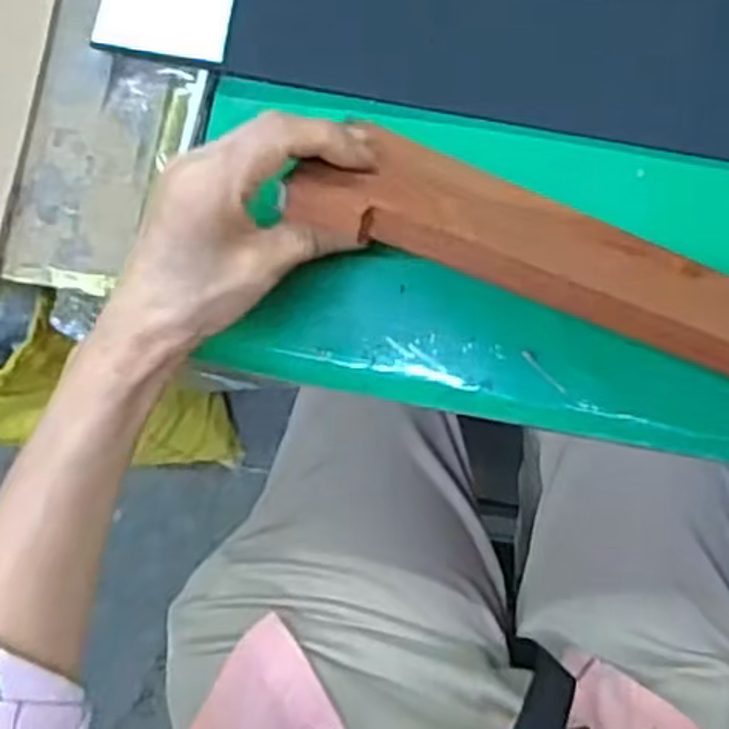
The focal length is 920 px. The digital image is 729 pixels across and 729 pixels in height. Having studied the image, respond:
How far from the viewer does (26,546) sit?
354 millimetres

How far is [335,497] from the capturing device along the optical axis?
58.7 cm

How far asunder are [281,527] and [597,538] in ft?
0.643

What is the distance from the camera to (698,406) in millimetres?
410

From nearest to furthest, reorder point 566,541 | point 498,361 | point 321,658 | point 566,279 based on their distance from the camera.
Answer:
point 566,279 < point 498,361 < point 321,658 < point 566,541

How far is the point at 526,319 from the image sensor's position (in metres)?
0.415

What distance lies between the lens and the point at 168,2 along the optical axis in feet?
1.444

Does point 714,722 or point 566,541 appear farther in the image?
point 566,541

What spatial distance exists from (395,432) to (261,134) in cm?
29.4

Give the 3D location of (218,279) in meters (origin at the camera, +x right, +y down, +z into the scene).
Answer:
(-0.056, -0.034, 0.365)

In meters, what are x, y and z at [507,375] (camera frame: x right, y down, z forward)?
(0.067, 0.004, 0.421)

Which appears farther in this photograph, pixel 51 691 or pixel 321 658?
pixel 321 658

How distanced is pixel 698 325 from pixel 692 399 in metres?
0.075

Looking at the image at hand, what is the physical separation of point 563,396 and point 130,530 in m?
0.800

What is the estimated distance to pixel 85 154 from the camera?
45.2 centimetres

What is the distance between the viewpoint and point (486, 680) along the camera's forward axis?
49.8 cm

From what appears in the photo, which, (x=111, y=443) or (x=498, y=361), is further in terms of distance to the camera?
(x=498, y=361)

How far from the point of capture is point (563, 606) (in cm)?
57.1

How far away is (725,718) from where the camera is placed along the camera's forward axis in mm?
461

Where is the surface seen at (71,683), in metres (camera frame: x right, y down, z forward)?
(-0.108, 0.119, 0.370)

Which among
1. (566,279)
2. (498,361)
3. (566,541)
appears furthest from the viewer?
(566,541)

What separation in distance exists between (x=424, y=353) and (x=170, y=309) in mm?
123

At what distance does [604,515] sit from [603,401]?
162mm
